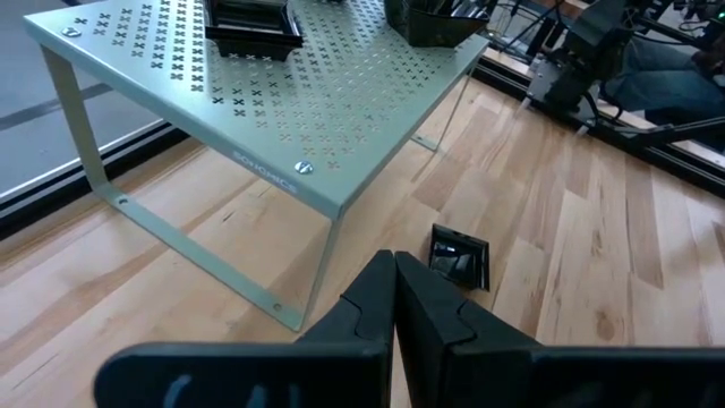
does the camera sit more than 10 inches from the point at (555, 115)
Reply YES or NO. Answer: YES.
camera to the point at (272, 224) distance pls Answer: 13.5 inches.
How far away from the viewer does the point at (412, 154) sit? Answer: 18.5 inches.
Tell me the distance from the camera to the point at (602, 107). Answer: 25.9 inches.
From where the camera stands, is the point at (701, 74) or the point at (17, 279) closer? Answer: The point at (17, 279).
